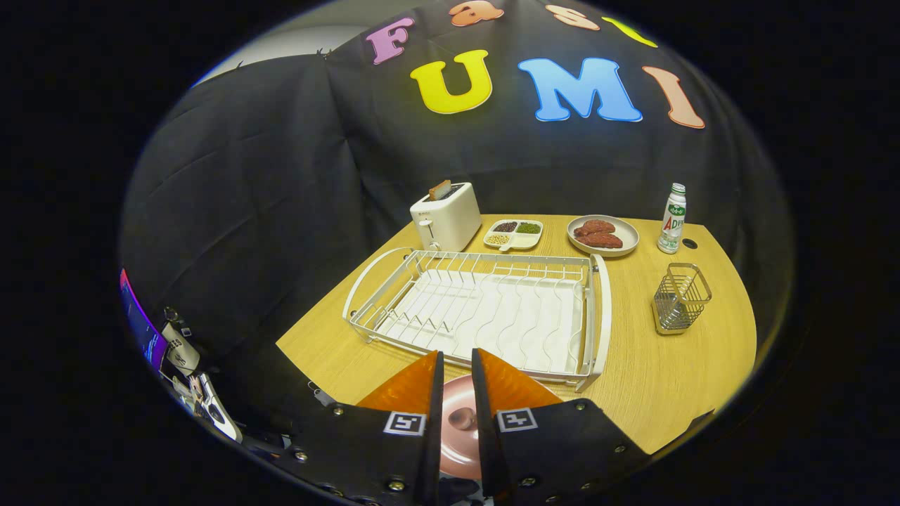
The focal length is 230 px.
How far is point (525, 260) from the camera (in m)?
0.423
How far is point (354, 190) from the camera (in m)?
0.955
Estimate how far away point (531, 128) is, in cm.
58.1
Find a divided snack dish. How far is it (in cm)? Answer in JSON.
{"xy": [514, 235], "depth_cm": 62.8}
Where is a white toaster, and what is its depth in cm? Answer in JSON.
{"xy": [446, 216], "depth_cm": 55.5}
